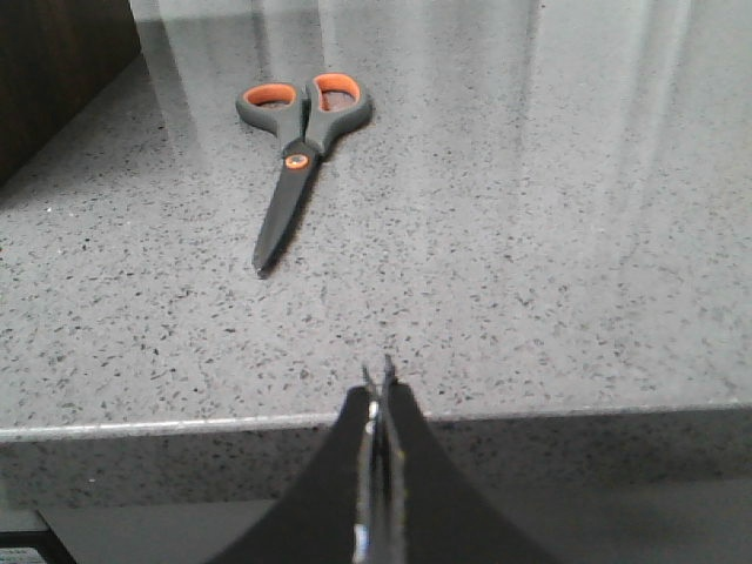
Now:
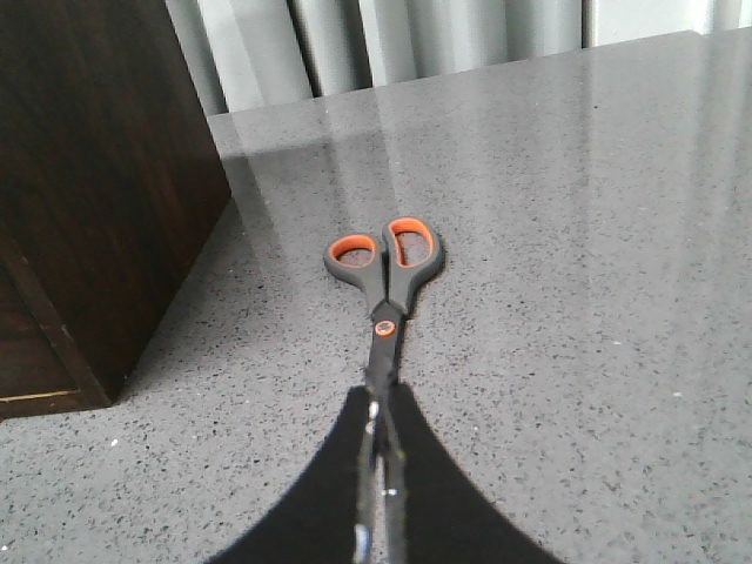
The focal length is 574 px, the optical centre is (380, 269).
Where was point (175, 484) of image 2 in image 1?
[28, 292]
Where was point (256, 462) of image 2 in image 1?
[130, 275]
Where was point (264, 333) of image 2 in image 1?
[159, 166]
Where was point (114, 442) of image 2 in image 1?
out of view
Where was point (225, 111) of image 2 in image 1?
out of view
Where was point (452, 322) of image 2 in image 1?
[373, 166]
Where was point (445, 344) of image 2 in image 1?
[363, 184]
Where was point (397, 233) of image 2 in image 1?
[323, 90]
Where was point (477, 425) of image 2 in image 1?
[387, 250]
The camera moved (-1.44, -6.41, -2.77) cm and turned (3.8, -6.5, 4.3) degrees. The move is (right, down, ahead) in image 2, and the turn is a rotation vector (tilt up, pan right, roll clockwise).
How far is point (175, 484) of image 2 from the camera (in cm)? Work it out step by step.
In image 1: (28, 292)
Lens distortion: small
Without the rotation = (28, 292) rotated by (-3.8, 6.5, -4.3) degrees = (114, 350)
Parallax in y = 350 − 484 = -134 px
Pixels from centre = 350 − 269 = 81 px
Depth = (focal length × move down − pixels from centre × move ahead) / parallax = (574 × (-6.41) − 81 × (-2.77)) / (-134) = (-3679.34 − (-224.37)) / (-134) = -3454.97 / (-134) = 25.8 cm
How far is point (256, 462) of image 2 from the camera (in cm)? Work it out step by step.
In image 1: (130, 275)
Lens distortion: small
Without the rotation = (130, 275) rotated by (-3.8, 6.5, -4.3) degrees = (206, 328)
Parallax in y = 328 − 462 = -134 px
Pixels from centre = 328 − 269 = 59 px
Depth = (focal length × move down − pixels from centre × move ahead) / parallax = (574 × (-6.41) − 59 × (-2.77)) / (-134) = (-3679.34 − (-163.43)) / (-134) = -3515.91 / (-134) = 26.2 cm
